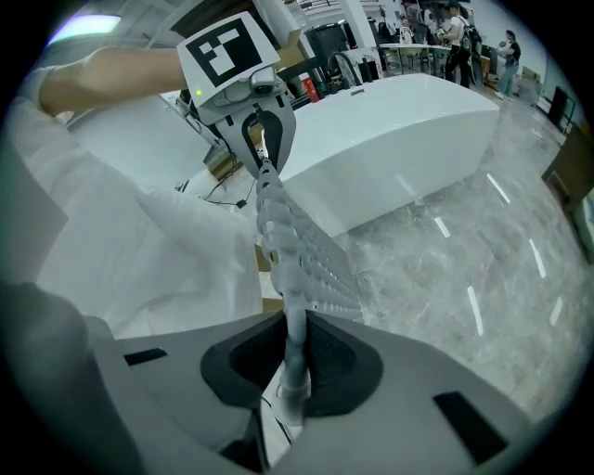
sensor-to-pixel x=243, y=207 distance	158 centimeters
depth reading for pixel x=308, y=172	48 centimeters
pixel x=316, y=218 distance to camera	73 centimeters
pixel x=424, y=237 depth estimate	67 centimeters
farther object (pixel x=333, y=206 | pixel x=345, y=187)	pixel x=333, y=206
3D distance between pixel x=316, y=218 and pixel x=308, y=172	29 centimeters
